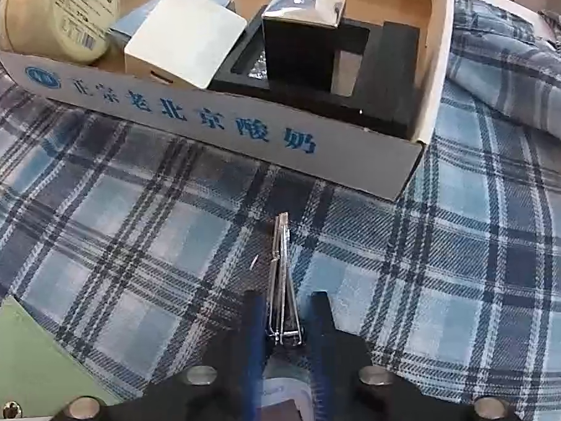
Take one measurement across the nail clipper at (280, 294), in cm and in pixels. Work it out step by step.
Physical span ≈ 4.1 cm
Endpoints: (272, 234), (287, 345)
Span in the image = √((287 − 272)² + (345 − 234)²) = 112 px
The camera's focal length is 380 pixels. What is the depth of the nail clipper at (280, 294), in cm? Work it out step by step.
Depth = focal length × physical span ÷ span in the image = 380 × 4.1 ÷ 112 = 13.9 cm
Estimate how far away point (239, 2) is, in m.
0.226
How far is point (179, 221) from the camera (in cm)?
14.8
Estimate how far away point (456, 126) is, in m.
0.174
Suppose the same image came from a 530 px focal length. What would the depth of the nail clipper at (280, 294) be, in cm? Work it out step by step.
Depth = focal length × physical span ÷ span in the image = 530 × 4.1 ÷ 112 = 19.4 cm
